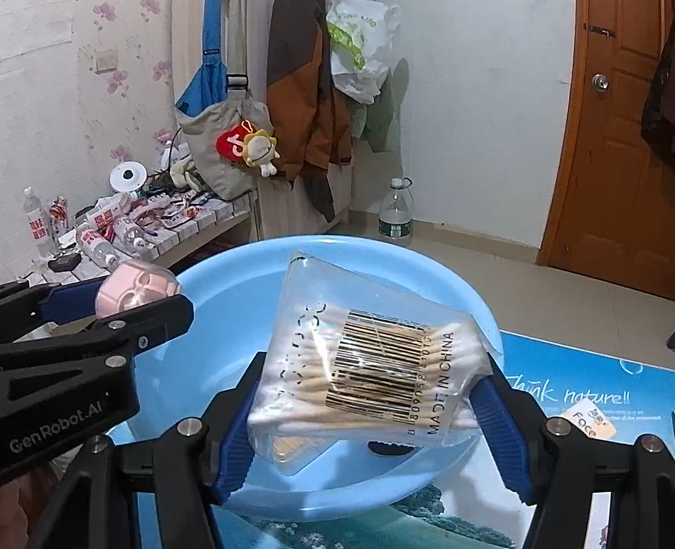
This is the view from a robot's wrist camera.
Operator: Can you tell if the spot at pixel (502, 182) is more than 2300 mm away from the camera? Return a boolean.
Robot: False
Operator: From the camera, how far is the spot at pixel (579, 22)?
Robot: ~826 mm.
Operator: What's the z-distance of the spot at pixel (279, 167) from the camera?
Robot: ~1038 mm.
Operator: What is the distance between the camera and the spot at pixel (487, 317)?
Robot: ~216 mm.
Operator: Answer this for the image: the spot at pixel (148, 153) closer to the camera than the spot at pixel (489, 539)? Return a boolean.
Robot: False
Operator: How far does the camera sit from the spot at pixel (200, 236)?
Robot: ~958 mm.
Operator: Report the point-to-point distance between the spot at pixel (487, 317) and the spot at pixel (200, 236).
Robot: ~908 mm.
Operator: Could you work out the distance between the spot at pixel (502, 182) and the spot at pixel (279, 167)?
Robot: ~969 mm.
